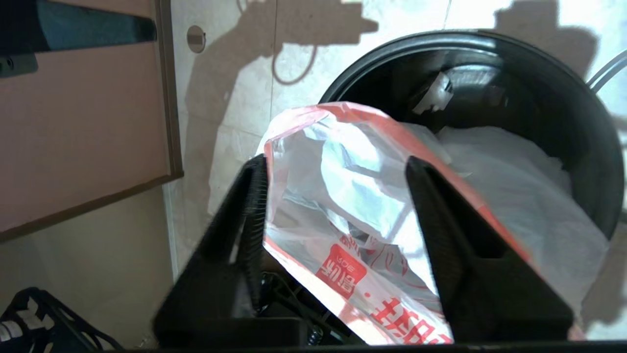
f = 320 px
The spot at pixel x=185, y=215 lies at roughly 97.8 centimetres from the camera.
The spot at pixel x=79, y=154 lies at roughly 67.9 centimetres from the camera.
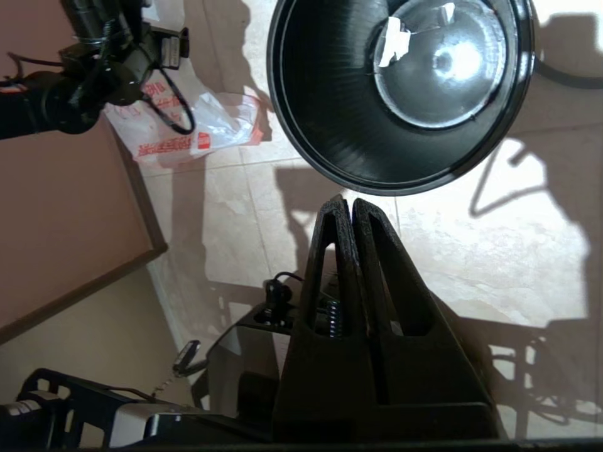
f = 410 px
The spot at pixel x=480, y=86 lies at roughly 57.6 centimetres from the camera.
The spot at pixel x=571, y=242 lies at roughly 60.5 centimetres from the camera.
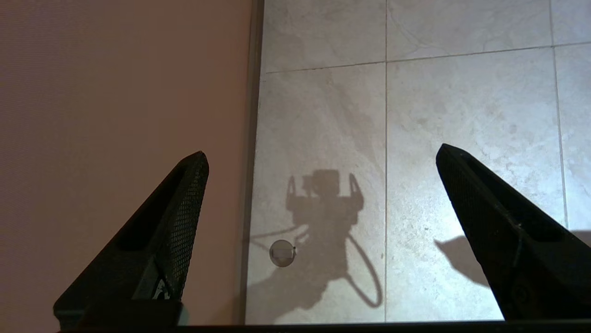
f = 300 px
The spot at pixel x=370, y=49 lies at roughly 69.5 centimetres from the camera.
The spot at pixel x=575, y=191 lies at roughly 54.4 centimetres from the camera.
